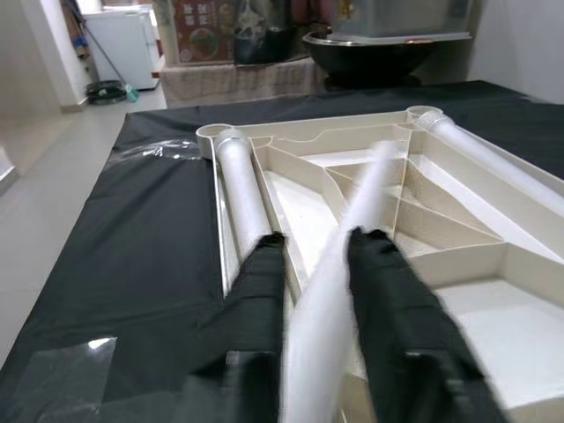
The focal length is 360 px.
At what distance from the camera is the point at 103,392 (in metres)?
0.23

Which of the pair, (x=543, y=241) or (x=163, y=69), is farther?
(x=163, y=69)

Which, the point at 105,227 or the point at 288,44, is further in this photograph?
the point at 288,44

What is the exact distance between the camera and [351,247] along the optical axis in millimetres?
97

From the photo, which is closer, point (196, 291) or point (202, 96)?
point (196, 291)

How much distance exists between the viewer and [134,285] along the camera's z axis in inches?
12.04

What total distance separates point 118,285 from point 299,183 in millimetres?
218

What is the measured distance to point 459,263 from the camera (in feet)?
0.88

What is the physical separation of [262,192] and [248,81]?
881 millimetres

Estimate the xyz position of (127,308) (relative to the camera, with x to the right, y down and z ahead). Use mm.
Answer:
(-125, 80, 283)

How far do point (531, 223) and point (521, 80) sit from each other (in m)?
0.60

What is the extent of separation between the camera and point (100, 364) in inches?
9.54

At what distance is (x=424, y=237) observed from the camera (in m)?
0.32

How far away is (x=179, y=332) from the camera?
0.863 ft

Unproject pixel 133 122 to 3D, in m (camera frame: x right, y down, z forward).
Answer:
(-0.279, -0.156, 0.658)

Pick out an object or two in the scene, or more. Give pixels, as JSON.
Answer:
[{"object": "white leg", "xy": [339, 290]}]

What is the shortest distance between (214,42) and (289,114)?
62.9 centimetres

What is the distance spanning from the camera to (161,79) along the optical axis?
110.4cm
